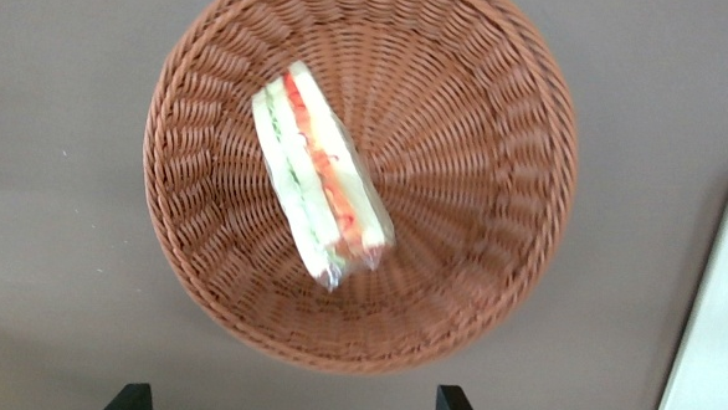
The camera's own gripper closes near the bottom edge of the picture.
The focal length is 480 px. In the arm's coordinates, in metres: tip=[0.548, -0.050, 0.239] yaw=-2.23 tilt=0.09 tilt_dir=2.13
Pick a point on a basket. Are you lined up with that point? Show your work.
Basket: pixel (478, 245)
Going straight down, the gripper lands at: (316, 286)
Gap right in the picture ≈ 0.119 m
Gap up in the picture ≈ -0.008 m (measured in the arm's xy plane; from this camera angle, the point appears above the landing spot)
Picture right, in the arm's axes = (cos(yaw), sin(yaw)) = (cos(-2.23), sin(-2.23)) = (-0.612, -0.790)
Picture up, in the arm's axes = (-sin(yaw), cos(yaw)) = (0.790, -0.612)
Move = gap right · picture right + gap up · picture up = 0.119 · (-0.612, -0.790) + (-0.008) · (0.790, -0.612) = (-0.079, -0.089) m
Goal = tip + move = (0.548, -0.050) + (-0.079, -0.089) = (0.469, -0.139) m
Length of the move = √((-0.079)² + (-0.089)²) = 0.119 m
Lined up (within 0.02 m)? 0.119 ≥ 0.02, so no
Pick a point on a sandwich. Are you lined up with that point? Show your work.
Sandwich: pixel (319, 175)
Going straight down, the gripper lands at: (316, 286)
Gap right in the picture ≈ 0.001 m
Gap up in the picture ≈ 0.056 m
Picture right, in the arm's axes = (cos(yaw), sin(yaw)) = (cos(-2.23), sin(-2.23)) = (-0.612, -0.790)
Picture up, in the arm's axes = (-sin(yaw), cos(yaw)) = (0.790, -0.612)
Move = gap right · picture right + gap up · picture up = 0.001 · (-0.612, -0.790) + 0.056 · (0.790, -0.612) = (0.044, -0.035) m
Goal = tip + move = (0.548, -0.050) + (0.044, -0.035) = (0.592, -0.085) m
Length of the move = √(0.044² + (-0.035)²) = 0.056 m
Lined up (within 0.02 m)? 0.056 ≥ 0.02, so no
